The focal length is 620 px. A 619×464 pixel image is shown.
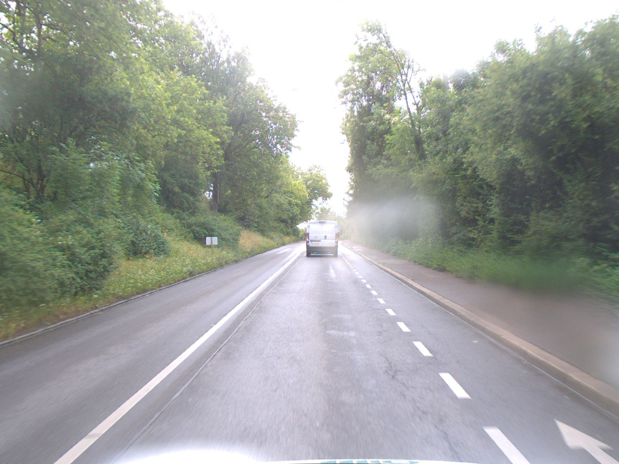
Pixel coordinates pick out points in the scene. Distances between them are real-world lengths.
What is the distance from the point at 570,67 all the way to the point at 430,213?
18.8 metres

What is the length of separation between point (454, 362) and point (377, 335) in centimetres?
213

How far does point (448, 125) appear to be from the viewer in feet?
65.9

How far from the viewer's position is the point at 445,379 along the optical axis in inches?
262

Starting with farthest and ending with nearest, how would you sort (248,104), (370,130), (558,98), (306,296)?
(248,104) → (370,130) → (306,296) → (558,98)

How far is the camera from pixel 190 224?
1453 inches

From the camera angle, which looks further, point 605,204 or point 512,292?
point 512,292

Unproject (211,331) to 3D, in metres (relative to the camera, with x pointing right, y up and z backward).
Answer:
(-1.54, -1.50, -9.96)

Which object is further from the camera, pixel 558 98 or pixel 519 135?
pixel 519 135

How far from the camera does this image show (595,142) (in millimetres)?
10725

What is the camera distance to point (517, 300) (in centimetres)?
1222

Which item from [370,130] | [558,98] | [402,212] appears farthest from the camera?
[370,130]

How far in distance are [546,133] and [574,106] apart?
1678mm

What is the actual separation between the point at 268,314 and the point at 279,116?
45660 mm

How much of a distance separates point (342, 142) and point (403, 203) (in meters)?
23.3

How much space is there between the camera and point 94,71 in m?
17.1

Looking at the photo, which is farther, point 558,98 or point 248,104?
point 248,104

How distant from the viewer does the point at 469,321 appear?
10.9 meters

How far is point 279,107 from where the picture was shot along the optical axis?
168 ft

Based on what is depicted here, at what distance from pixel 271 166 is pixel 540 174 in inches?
1775

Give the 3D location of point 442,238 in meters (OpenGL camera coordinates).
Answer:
(5.53, -0.26, -25.71)

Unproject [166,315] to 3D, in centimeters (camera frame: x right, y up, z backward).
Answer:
(-284, -159, -1260)

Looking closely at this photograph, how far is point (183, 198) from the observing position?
1502 inches
